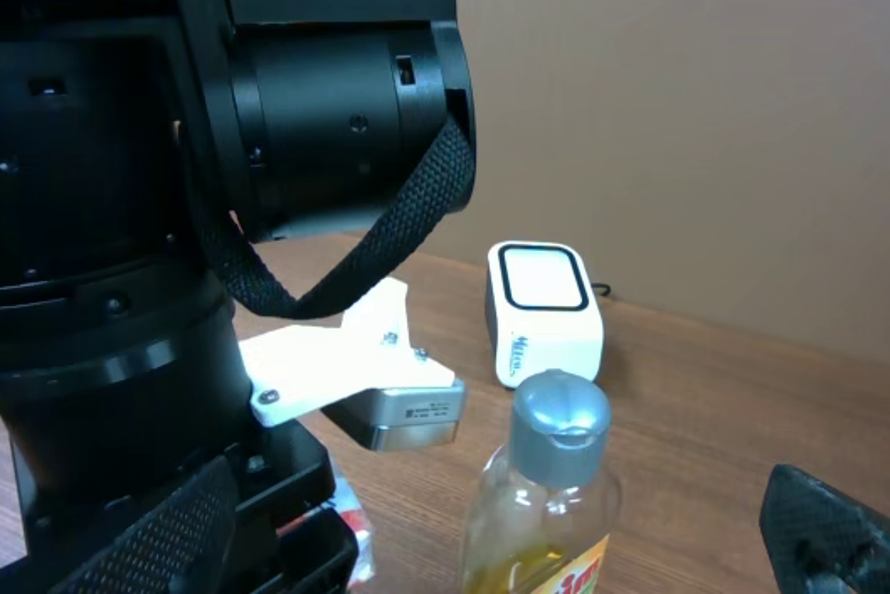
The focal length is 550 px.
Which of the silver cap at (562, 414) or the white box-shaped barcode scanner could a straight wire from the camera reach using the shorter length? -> The silver cap
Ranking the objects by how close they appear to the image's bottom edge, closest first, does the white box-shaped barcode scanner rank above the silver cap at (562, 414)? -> No
